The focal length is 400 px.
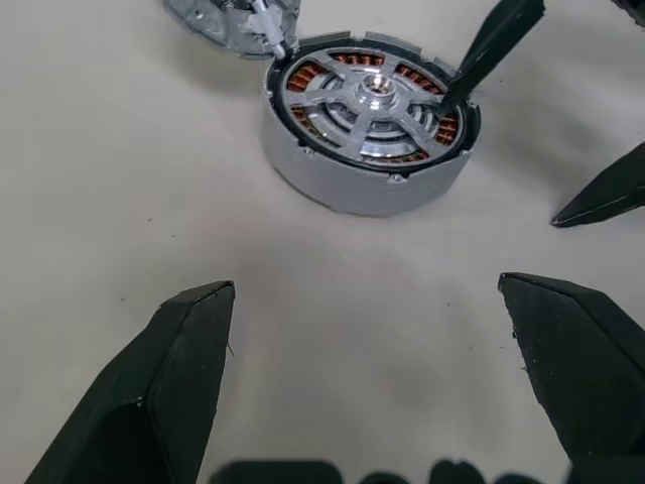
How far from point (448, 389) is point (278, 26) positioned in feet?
0.520

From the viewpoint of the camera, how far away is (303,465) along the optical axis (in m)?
0.052

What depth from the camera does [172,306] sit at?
3.08 inches

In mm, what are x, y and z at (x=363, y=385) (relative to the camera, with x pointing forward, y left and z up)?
(129, -12, -46)

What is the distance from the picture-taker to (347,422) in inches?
4.81

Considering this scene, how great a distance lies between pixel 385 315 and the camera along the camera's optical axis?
144 millimetres

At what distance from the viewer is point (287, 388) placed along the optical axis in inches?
4.85

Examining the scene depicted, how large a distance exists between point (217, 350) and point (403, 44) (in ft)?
0.553

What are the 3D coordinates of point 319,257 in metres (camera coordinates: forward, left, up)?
(0.152, 0.003, -0.005)

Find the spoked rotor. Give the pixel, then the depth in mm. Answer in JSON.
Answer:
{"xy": [369, 106], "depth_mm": 168}

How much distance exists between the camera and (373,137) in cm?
16.0

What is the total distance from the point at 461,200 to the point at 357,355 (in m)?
0.092

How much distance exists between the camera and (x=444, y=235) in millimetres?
170

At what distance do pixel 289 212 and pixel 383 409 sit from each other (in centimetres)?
8.2

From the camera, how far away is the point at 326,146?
154 millimetres

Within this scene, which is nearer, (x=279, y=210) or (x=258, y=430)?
(x=258, y=430)

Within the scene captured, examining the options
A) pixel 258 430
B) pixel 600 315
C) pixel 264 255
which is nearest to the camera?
pixel 600 315
